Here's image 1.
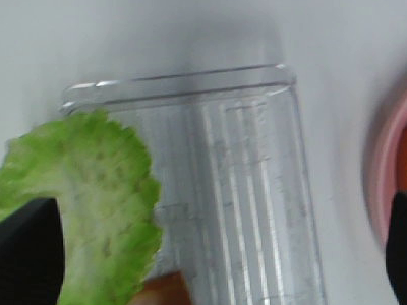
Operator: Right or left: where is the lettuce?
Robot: left
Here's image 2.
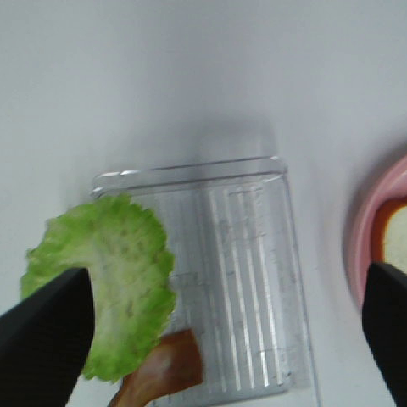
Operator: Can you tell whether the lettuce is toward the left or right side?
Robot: left
